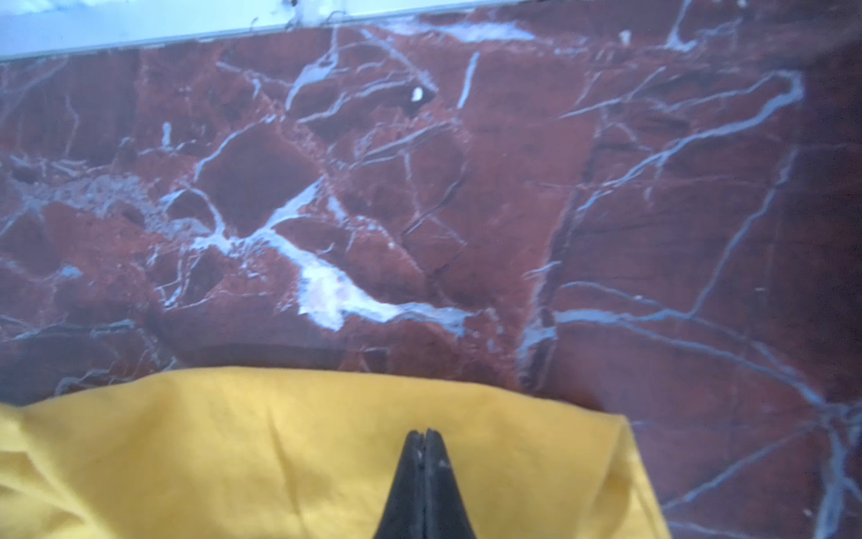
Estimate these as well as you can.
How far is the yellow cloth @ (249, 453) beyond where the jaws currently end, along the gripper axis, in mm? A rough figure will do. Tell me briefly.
Around 6 millimetres forward.
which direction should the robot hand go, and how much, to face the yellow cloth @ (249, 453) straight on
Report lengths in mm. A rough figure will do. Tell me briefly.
I'd say 58 millimetres to the left and 12 millimetres down.
